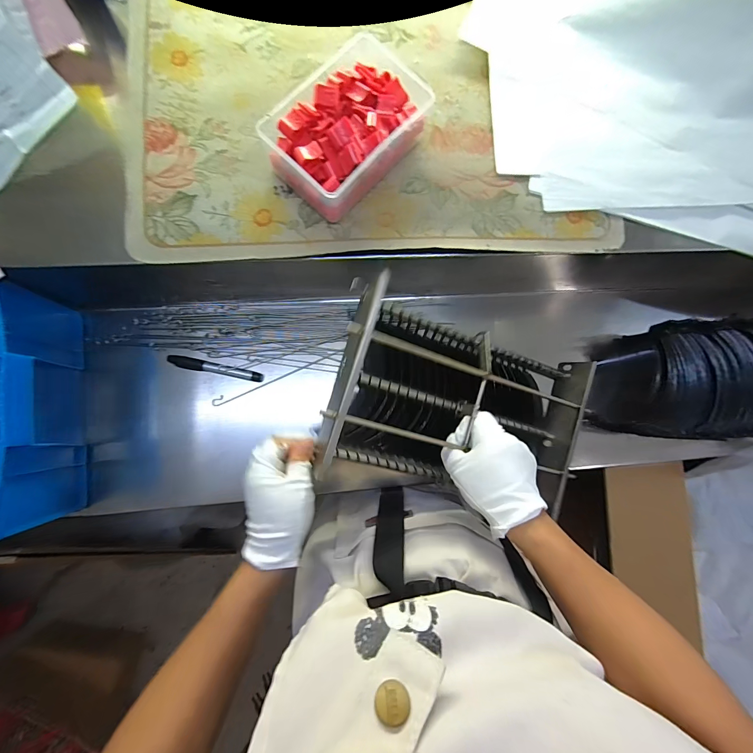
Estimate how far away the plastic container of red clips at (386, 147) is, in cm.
38.9
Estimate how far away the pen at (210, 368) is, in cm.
50.2
